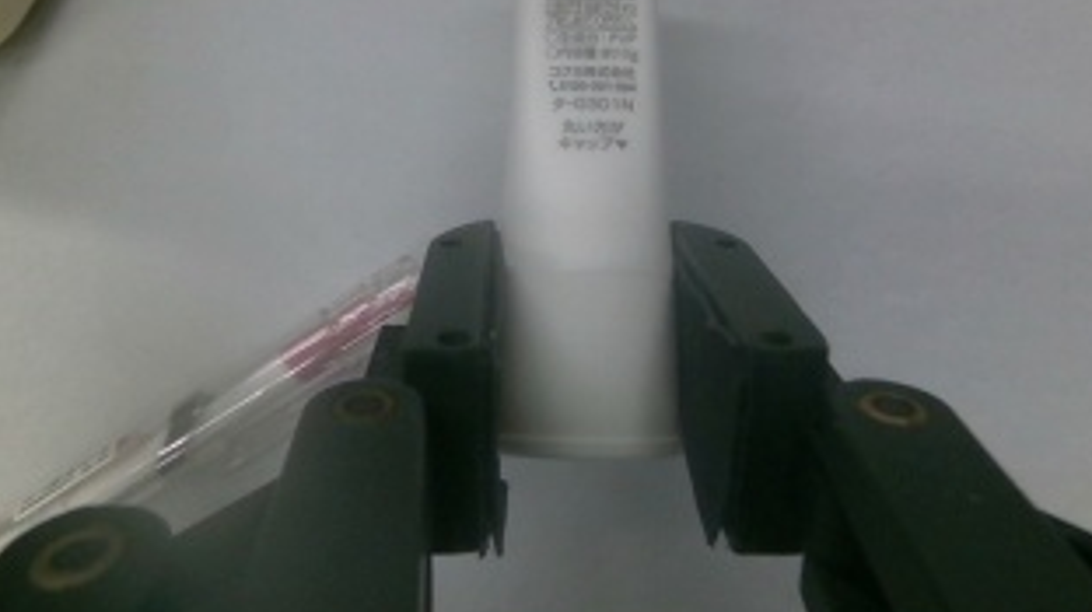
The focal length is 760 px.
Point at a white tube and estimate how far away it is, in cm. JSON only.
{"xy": [589, 351], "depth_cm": 8.9}
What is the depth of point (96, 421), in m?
0.143
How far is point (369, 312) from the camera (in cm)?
13.1
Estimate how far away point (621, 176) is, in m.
0.093
